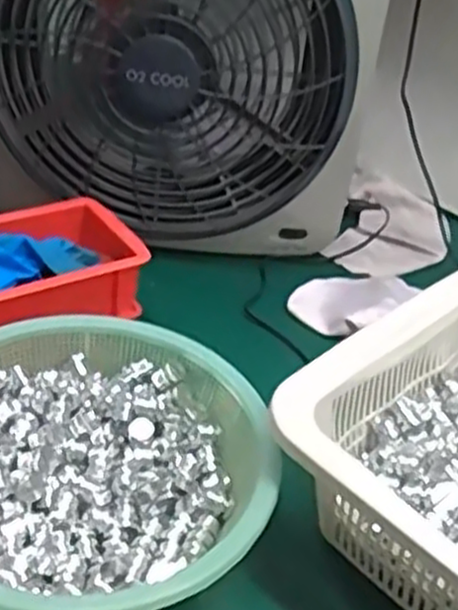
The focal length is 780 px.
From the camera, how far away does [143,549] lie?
386 millimetres

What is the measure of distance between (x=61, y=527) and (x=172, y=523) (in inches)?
2.26

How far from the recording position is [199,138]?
1.907 ft

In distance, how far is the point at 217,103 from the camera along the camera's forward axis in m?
0.559

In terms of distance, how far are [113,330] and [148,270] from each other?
0.187 m

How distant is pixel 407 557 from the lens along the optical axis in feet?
1.169

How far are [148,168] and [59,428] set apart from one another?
245 mm

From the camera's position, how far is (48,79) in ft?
1.882

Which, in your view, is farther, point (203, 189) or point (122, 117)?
point (203, 189)

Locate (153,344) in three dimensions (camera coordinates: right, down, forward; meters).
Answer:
(-0.044, 0.023, 0.453)

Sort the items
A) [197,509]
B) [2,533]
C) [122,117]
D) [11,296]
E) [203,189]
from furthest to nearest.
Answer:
[203,189] > [122,117] > [11,296] > [197,509] > [2,533]

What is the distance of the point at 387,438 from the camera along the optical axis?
42.2 cm

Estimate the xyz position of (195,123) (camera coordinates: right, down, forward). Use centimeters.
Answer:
(-2.5, -13.5, 57.0)

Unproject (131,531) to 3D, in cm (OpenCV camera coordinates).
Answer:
(-5.0, 11.4, 39.4)

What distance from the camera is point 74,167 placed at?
1.976ft

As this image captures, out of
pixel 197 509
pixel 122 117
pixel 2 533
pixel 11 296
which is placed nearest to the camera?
pixel 2 533

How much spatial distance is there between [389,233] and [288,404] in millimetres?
350

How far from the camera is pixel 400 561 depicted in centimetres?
36.1

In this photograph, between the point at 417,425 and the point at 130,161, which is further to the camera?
the point at 130,161

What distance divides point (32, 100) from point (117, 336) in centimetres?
23.4

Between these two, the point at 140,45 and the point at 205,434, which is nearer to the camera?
the point at 205,434

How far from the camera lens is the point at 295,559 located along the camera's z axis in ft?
1.329

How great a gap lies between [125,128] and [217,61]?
0.266ft
